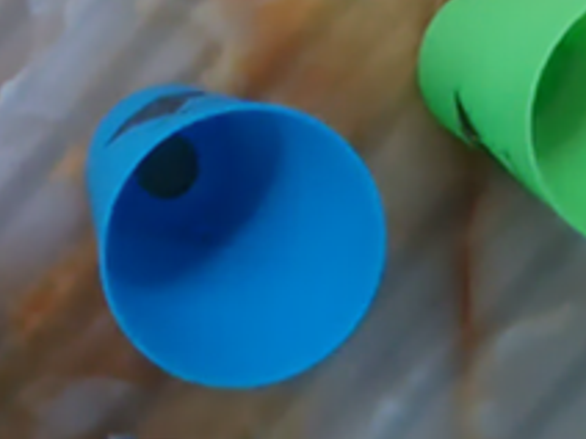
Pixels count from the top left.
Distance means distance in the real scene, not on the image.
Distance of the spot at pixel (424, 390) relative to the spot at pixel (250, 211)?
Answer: 0.100 m
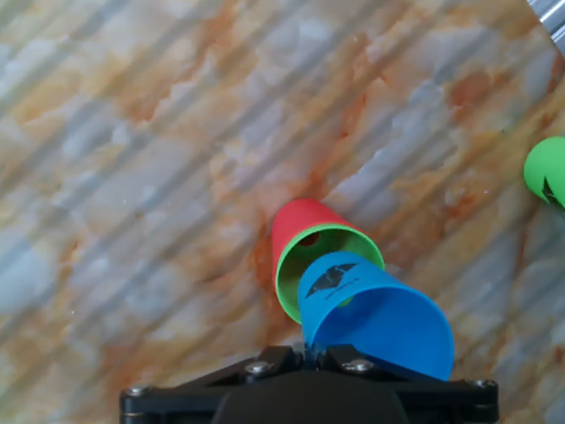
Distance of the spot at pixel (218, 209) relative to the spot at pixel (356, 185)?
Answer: 0.115 m
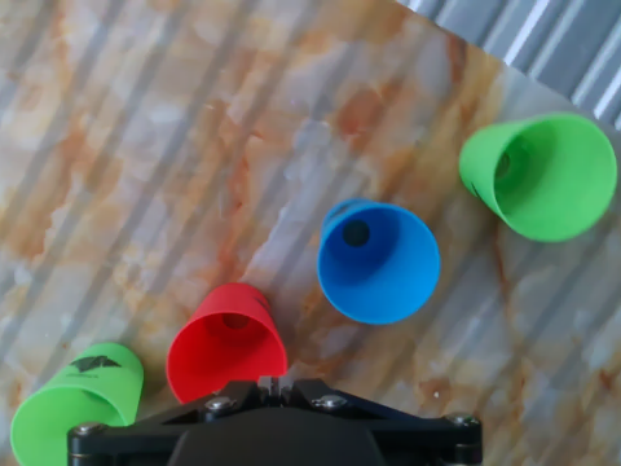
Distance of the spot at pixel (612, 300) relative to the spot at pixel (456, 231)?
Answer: 0.138 m
